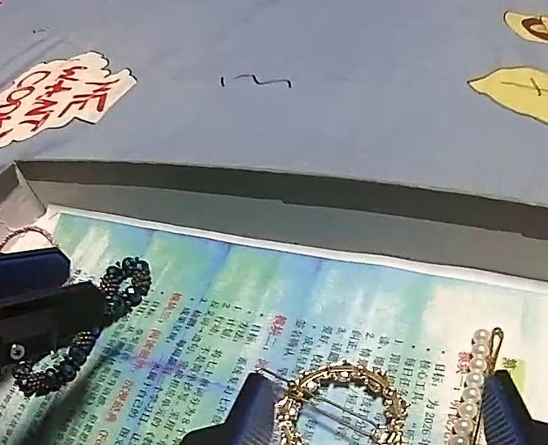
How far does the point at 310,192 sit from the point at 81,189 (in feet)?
0.400

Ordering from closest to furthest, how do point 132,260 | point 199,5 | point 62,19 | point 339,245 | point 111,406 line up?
point 111,406 < point 339,245 < point 132,260 < point 199,5 < point 62,19

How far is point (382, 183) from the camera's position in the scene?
17.1 cm

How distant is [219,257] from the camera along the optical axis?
207 millimetres

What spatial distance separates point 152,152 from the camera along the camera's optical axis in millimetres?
277

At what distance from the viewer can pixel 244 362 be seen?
0.168m

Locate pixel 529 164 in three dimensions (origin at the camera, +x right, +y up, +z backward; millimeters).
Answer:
(121, 30, -218)

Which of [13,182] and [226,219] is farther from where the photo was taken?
[13,182]

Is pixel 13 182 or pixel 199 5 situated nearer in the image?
pixel 13 182

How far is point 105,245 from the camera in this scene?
0.225 meters

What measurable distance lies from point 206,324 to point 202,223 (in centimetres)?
4.9

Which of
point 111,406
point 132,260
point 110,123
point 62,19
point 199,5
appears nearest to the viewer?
point 111,406

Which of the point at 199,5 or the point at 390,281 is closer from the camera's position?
the point at 390,281

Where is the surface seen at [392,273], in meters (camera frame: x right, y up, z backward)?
(0.044, -0.019, -0.182)

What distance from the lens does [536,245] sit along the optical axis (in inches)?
6.14

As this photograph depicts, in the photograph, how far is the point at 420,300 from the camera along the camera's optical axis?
0.562ft

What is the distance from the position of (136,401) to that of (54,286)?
0.052 meters

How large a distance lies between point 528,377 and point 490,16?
1.077ft

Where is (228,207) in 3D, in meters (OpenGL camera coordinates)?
(-0.019, 0.006, -0.204)

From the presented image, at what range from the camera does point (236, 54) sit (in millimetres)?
355

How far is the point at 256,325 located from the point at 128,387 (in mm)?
53

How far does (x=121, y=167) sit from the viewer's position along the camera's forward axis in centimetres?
21.8

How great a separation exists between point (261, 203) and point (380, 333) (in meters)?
0.069
